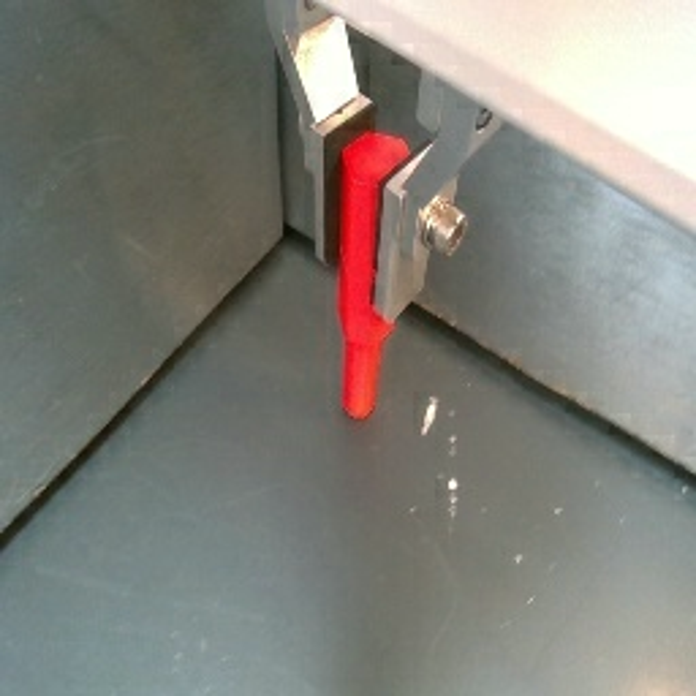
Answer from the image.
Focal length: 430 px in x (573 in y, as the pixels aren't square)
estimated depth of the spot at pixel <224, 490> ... 18.3 cm
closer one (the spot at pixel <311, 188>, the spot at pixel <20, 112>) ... the spot at pixel <20, 112>
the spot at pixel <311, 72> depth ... 11.9 cm
